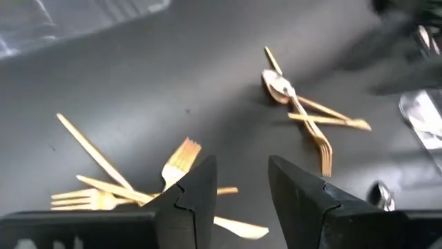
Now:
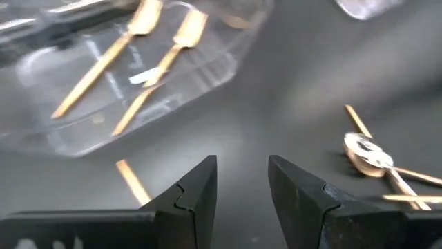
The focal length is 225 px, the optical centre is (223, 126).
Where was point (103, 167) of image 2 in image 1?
[22, 78]
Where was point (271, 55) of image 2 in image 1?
out of view
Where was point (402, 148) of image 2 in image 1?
[302, 84]
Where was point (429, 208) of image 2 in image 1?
[316, 126]
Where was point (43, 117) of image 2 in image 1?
out of view
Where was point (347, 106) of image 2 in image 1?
[265, 47]
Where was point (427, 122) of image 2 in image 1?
[319, 67]
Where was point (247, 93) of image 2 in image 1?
[181, 24]
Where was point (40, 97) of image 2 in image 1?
out of view
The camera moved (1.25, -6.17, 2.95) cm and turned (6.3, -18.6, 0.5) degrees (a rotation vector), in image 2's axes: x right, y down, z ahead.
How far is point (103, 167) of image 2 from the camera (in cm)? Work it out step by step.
In image 1: (22, 78)
Lens distortion: small
Without the rotation = (22, 78) rotated by (-6.3, 18.6, -0.5) degrees = (128, 111)
Shift in y = 111 - 167 = -56 px
Pixels from centre = 111 - 126 = -15 px
Depth = (focal length * move down - pixels from centre * move ahead) / shift = (225 * (-6.17) - (-15) * 2.95) / (-56) = (-1388.25 - (-44.25)) / (-56) = -1344 / (-56) = 24.0 cm
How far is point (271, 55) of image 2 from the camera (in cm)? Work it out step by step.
In image 1: out of view, so can't triangulate
Depth by eye ≈ 31.2 cm
